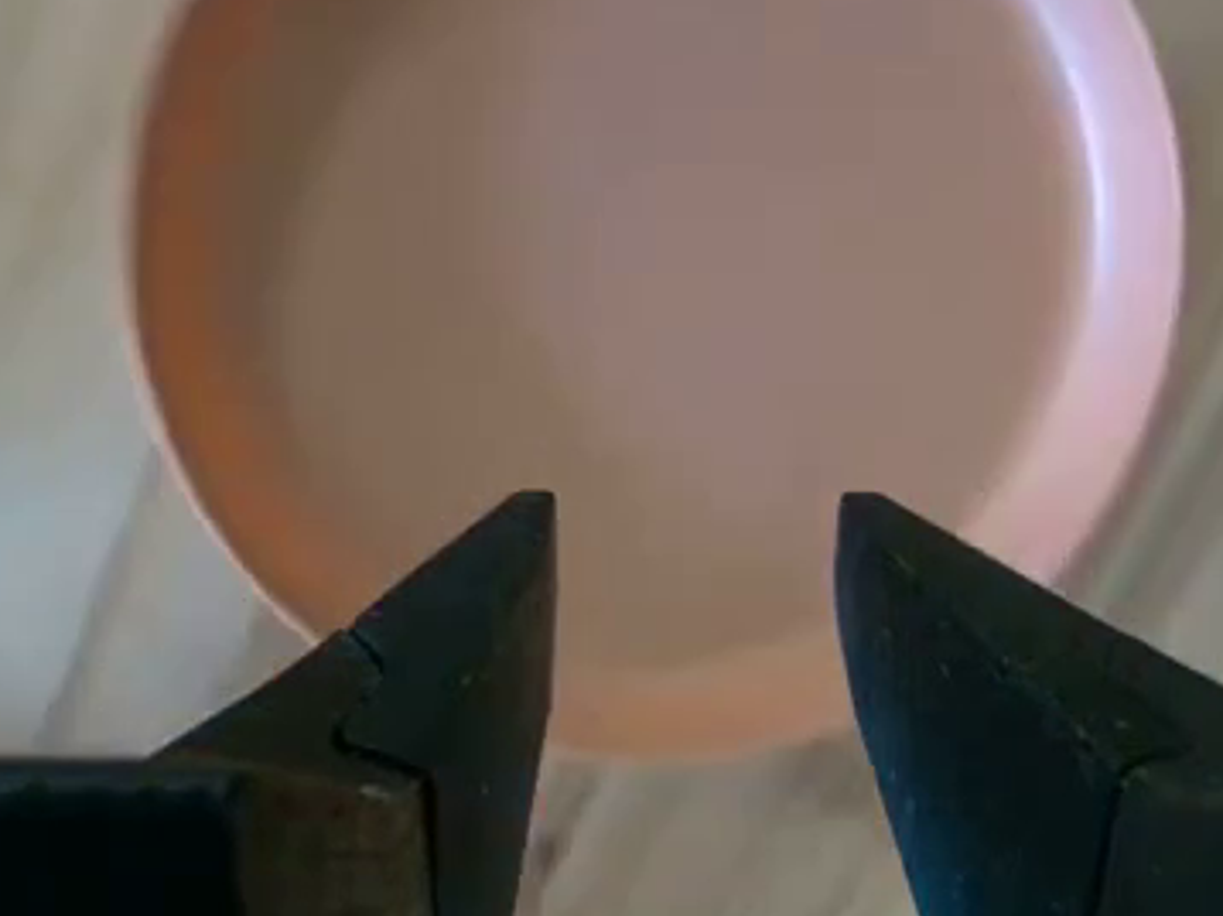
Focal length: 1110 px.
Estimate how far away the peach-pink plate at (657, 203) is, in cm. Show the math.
Actual size ≈ 19.4 cm
Edges: (134, 242), (1180, 242)
Size in the image = 1180 − 134 = 1046 px
Distance from the camera = focal length × actual size ÷ size in the image = 1110 × 19.4 ÷ 1046 = 20.6 cm
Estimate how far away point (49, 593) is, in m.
0.227
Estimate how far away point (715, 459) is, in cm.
22.3
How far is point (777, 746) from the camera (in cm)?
23.3
